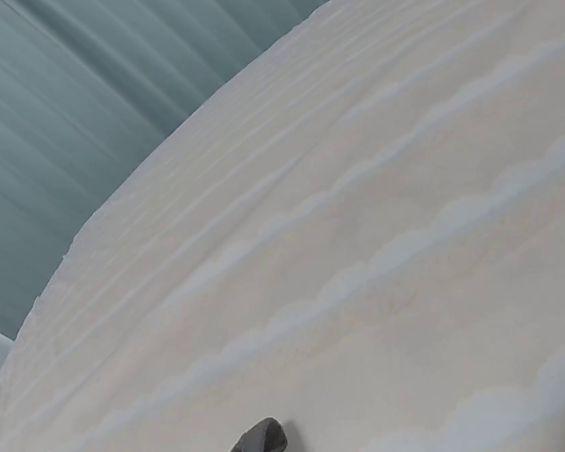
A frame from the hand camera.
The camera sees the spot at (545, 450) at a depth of 62 millimetres.
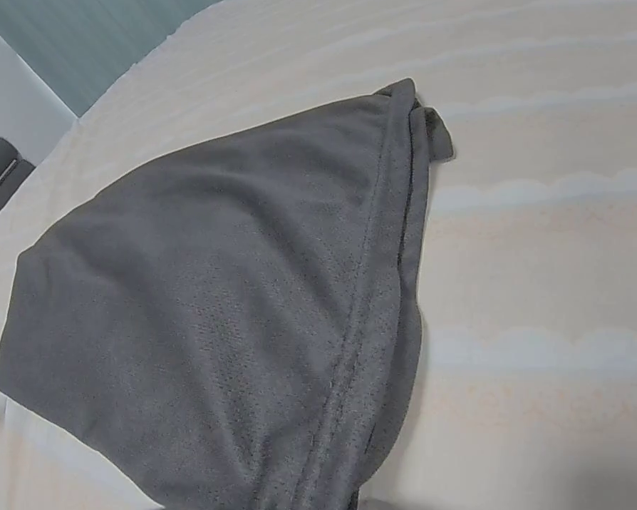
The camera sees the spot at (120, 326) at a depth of 167 millimetres.
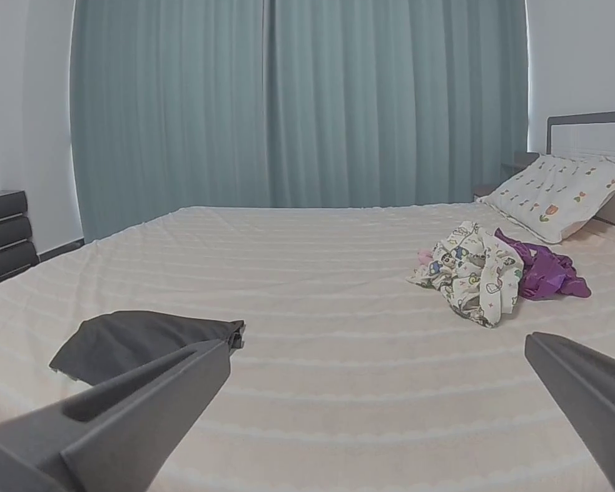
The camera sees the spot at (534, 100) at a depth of 1428 millimetres.
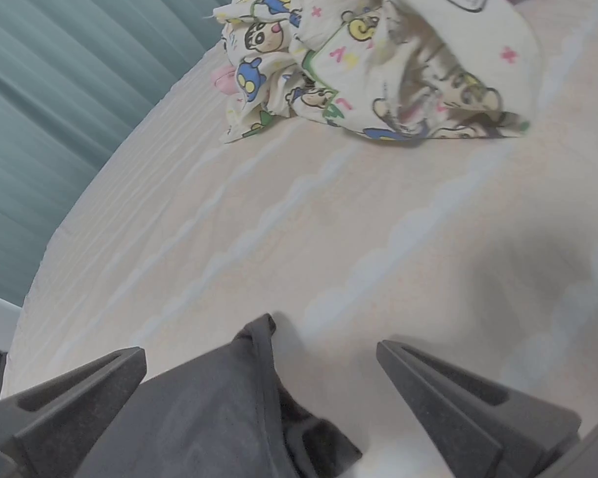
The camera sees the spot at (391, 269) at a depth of 121 millimetres.
